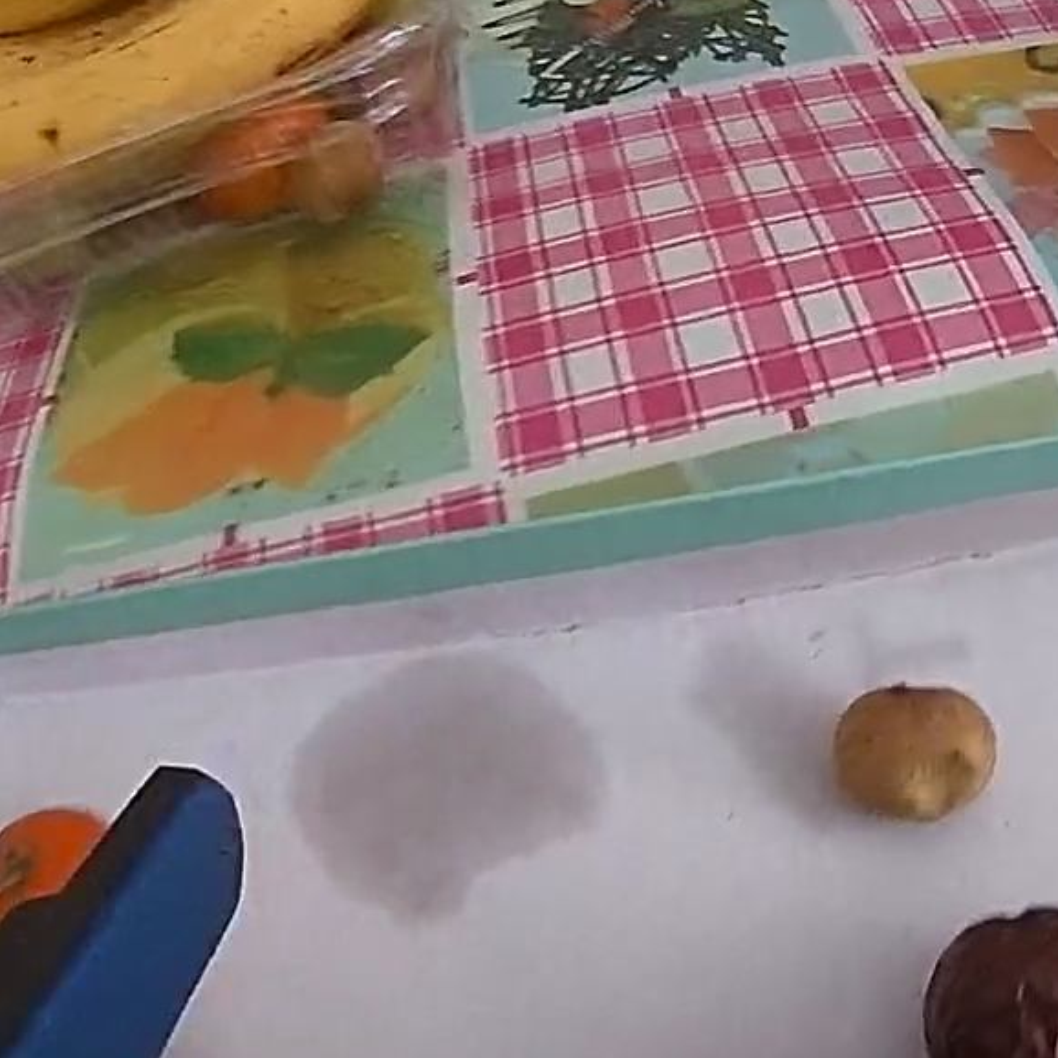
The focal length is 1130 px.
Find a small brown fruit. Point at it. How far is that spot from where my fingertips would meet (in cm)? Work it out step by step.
Where the fingertips would meet: pixel (705, 769), depth ~ 12.9 cm
Small brown fruit: pixel (914, 751), depth ~ 16.6 cm
Ahead = object depth - fingertip depth = 16.6 - 12.9 = 3.7 cm
Right of the fingertips ~ 3.2 cm
Down from the fingertips ~ 0.8 cm
Straight-line distance = sqrt(ahead**2 + right**2 + down**2) = sqrt(3.7**2 + 3.2**2 + 0.8**2) = 5.0 cm
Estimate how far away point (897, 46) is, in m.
0.304
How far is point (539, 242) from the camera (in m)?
0.262
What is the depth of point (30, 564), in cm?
22.1
